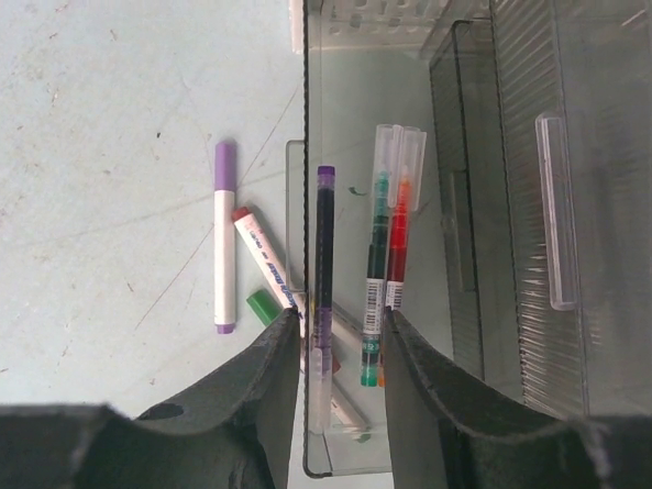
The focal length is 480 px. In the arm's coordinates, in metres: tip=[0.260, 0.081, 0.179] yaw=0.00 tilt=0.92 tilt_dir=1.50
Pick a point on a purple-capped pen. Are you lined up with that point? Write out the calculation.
Purple-capped pen: at (324, 252)
Spot straight below the gripper: (327, 303)
Gap right in the picture ≈ -0.001 m
Gap up in the picture ≈ 0.024 m
Picture right, in the arm's axes = (cos(yaw), sin(yaw)) = (cos(0.00), sin(0.00)) = (1.000, 0.000)
Picture up, in the arm's axes = (-sin(yaw), cos(yaw)) = (0.000, 1.000)
Move = gap right × picture right + gap up × picture up = -0.001 × (1.000, 0.000) + 0.024 × (0.000, 1.000) = (-0.001, 0.024) m
Target = tip + move = (0.260, 0.081) + (-0.001, 0.024) = (0.259, 0.105) m
Distance to move = √((-0.001)² + 0.024²) = 0.024 m
Lined up (within 0.02 m)? 0.024 ≥ 0.02, so no
